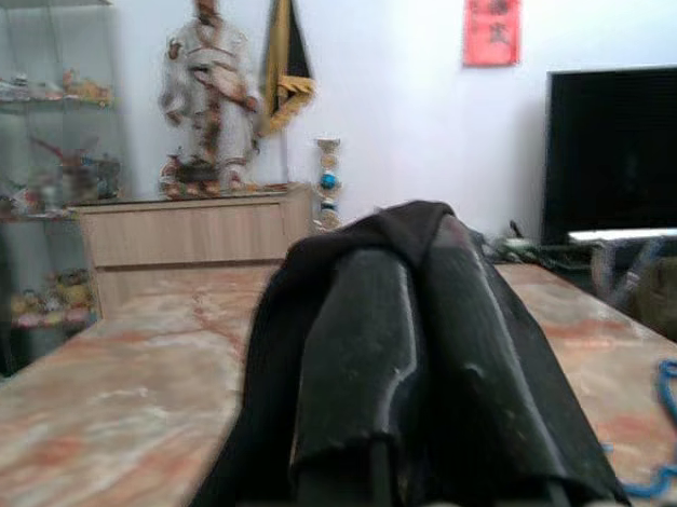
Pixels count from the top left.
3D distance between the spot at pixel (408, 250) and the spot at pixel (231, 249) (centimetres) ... 113
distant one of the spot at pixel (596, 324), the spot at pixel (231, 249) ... spot at pixel (231, 249)
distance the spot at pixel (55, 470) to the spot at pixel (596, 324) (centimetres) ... 74
